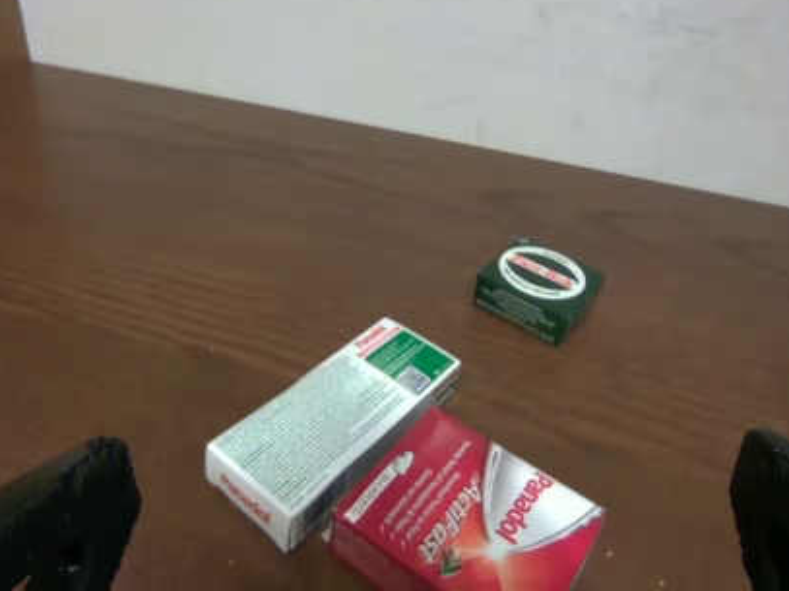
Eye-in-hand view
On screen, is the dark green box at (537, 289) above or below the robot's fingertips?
above

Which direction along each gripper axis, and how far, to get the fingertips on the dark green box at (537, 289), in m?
right by 0.072 m, down by 0.121 m, forward by 0.261 m

